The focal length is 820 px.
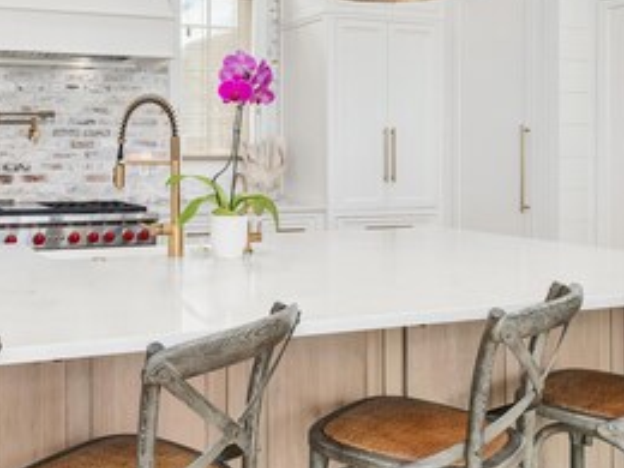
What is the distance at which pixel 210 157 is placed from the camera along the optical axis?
5376mm

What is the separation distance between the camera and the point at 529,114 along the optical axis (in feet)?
16.6

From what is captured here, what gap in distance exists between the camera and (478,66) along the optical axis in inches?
211

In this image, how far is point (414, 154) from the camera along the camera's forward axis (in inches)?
220

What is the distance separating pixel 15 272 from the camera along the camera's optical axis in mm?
2085

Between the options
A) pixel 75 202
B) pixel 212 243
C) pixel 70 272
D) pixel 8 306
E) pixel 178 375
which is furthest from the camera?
pixel 75 202

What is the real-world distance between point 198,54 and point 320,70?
820mm

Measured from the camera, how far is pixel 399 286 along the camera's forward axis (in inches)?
81.7

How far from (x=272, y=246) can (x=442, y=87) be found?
3.11 m

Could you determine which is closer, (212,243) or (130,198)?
(212,243)

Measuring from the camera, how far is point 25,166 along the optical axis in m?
4.69

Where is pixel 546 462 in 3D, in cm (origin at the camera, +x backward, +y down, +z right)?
(-278, 68, 68)

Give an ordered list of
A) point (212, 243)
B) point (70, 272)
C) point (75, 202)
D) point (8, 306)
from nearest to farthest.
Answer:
point (8, 306)
point (70, 272)
point (212, 243)
point (75, 202)

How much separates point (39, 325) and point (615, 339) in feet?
6.45

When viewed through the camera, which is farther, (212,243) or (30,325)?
(212,243)

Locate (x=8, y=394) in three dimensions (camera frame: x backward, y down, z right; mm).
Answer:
(-1814, 369, -690)

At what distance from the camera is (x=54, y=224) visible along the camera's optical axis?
13.2 ft

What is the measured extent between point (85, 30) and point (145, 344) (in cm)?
323

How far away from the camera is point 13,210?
4.06m

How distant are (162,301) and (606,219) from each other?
3656 mm

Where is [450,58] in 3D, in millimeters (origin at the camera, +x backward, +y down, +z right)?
(-5576, -1159, 873)

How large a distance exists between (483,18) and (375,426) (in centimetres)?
388

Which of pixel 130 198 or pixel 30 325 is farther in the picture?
pixel 130 198
